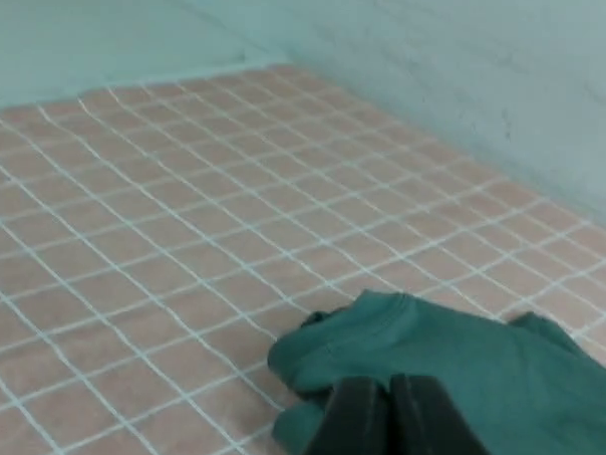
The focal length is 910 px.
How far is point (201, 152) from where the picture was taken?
0.834 metres

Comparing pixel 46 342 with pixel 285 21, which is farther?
pixel 285 21

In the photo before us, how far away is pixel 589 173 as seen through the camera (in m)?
0.822

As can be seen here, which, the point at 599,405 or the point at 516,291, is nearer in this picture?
the point at 599,405

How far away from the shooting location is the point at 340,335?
0.555 m

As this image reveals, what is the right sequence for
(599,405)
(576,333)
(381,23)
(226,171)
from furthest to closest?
(381,23)
(226,171)
(576,333)
(599,405)

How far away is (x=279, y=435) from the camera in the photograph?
497 mm

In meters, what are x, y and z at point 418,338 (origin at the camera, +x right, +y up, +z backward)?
(0.074, -0.071, -0.578)

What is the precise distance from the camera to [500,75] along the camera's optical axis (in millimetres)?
868

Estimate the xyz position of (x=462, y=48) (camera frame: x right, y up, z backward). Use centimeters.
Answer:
(15.8, 17.8, -89.3)

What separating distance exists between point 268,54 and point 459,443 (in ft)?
3.384

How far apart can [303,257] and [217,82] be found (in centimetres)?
37.9

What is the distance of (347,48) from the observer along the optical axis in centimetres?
101.2

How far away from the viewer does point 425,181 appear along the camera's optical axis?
33.71 inches

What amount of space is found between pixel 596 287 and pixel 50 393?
43.4 cm

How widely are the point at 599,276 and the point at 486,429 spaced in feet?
0.878

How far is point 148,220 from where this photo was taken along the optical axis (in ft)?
2.323

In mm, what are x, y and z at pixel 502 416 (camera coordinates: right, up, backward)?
(118, -112, -538)

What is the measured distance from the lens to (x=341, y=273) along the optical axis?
674 mm

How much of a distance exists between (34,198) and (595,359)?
434 millimetres

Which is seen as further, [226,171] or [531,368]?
[226,171]

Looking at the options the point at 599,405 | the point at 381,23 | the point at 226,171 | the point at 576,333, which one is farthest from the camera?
the point at 381,23

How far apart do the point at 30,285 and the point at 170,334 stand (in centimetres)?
10.3
